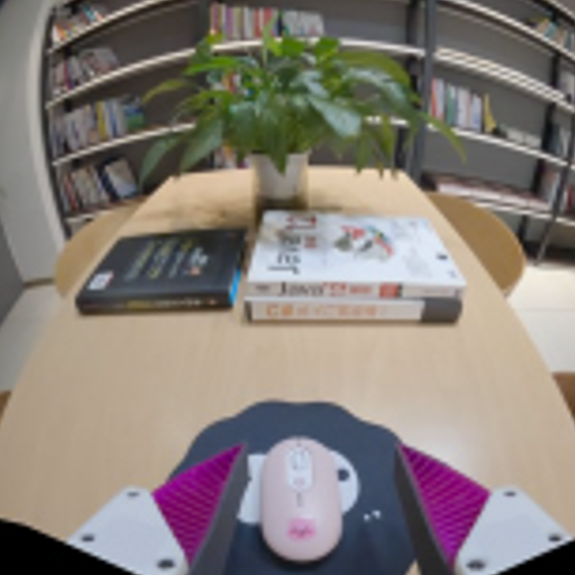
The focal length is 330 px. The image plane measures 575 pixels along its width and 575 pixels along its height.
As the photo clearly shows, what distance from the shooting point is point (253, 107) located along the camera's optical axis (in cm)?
38.5

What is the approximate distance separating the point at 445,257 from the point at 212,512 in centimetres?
41.8

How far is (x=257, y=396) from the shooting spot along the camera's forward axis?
1.009 ft

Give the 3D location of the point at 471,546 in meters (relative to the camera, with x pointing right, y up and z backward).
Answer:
(0.050, -0.070, -0.057)

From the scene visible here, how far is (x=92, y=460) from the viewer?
243 millimetres

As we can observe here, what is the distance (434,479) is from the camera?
10.7 cm

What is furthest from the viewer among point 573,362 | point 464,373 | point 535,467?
point 573,362

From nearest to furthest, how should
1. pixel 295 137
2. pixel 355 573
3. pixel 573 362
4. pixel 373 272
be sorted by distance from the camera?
pixel 355 573 < pixel 373 272 < pixel 295 137 < pixel 573 362

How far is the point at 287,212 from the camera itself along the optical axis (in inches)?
20.47

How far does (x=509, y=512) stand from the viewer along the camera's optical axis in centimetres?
6.7

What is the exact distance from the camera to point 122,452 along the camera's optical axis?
25.4 centimetres

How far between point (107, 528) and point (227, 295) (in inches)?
13.43

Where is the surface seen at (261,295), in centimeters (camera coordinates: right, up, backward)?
(-3.0, -0.8, -37.8)

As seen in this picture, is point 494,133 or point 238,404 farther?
point 494,133

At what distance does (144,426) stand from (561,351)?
6.181 ft

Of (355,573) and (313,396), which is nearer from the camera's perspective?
(355,573)

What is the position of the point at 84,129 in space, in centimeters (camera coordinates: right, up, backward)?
(-127.9, 101.6, -155.7)

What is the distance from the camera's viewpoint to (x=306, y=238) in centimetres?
45.0

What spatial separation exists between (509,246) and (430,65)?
1220mm

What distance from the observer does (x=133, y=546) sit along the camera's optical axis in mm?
62

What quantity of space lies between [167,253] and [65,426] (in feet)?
0.965

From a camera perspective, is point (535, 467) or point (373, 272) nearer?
point (535, 467)

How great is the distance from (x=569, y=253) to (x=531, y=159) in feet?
3.172
